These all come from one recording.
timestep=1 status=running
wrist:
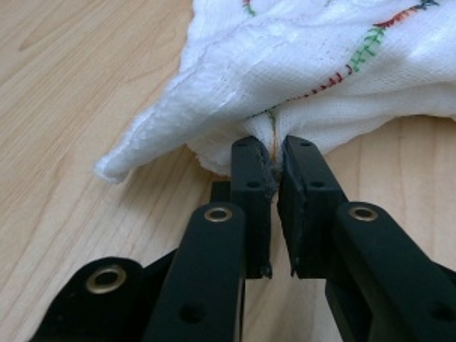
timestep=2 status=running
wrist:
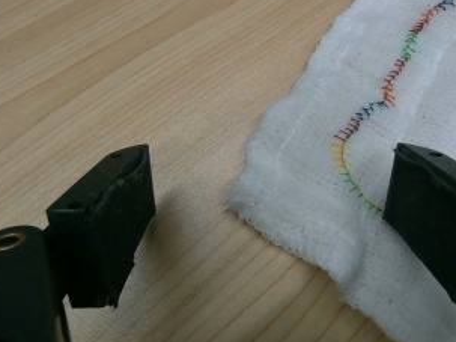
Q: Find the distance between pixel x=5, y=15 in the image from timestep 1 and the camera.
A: 18.5 cm
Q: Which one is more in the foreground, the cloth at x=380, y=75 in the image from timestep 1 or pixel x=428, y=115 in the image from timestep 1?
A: The cloth at x=380, y=75 in the image from timestep 1
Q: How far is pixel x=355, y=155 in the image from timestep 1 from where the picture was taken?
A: 12.9 cm
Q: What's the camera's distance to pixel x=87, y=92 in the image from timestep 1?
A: 15.5 cm
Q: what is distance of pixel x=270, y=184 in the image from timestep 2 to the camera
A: 10.7 cm
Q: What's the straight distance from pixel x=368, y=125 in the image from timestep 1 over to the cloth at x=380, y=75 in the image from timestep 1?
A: 3.2 cm
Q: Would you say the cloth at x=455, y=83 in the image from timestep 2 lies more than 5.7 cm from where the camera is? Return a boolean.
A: True
